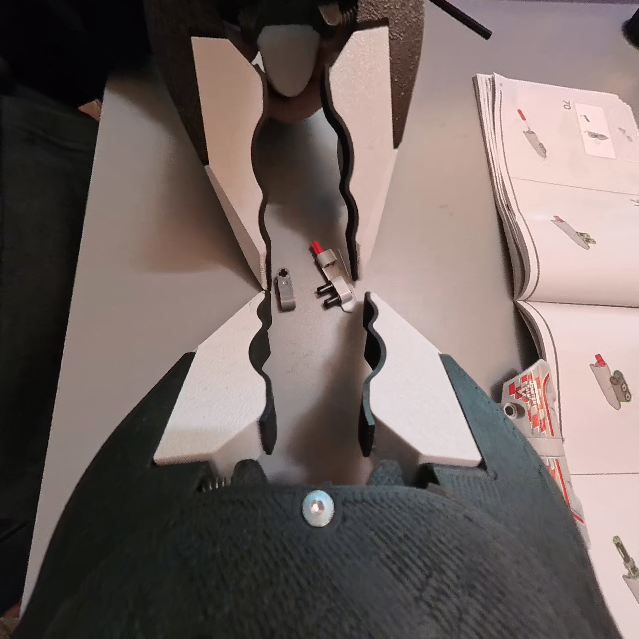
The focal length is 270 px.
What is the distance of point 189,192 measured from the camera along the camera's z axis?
17.0cm

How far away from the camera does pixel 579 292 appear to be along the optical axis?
165 mm

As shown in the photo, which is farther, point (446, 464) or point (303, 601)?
point (446, 464)

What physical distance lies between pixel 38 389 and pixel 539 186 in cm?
32.6

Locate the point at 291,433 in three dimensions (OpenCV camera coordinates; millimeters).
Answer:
(-14, 57, 137)

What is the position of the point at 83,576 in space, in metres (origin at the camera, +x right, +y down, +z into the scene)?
(-0.039, 0.042, 0.044)

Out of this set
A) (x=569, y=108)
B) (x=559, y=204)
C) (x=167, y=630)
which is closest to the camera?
(x=167, y=630)

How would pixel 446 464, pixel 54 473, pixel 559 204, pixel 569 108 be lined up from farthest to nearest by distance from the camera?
pixel 569 108 → pixel 559 204 → pixel 54 473 → pixel 446 464

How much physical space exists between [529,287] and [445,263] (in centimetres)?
4.9

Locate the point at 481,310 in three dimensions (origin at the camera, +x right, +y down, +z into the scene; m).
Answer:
(0.098, -0.005, 0.166)

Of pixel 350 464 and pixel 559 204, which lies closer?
pixel 350 464

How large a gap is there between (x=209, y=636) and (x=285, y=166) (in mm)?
205

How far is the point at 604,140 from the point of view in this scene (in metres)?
0.215

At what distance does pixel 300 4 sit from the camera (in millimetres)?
99

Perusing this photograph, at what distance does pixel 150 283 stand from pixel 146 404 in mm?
101

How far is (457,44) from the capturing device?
9.20 inches

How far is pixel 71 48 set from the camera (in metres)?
0.175

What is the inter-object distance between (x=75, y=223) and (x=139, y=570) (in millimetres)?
194

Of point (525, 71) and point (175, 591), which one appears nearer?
point (175, 591)

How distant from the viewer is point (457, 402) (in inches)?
2.96

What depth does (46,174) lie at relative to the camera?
160 millimetres

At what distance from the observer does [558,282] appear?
16.2cm

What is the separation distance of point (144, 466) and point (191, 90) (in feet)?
0.422
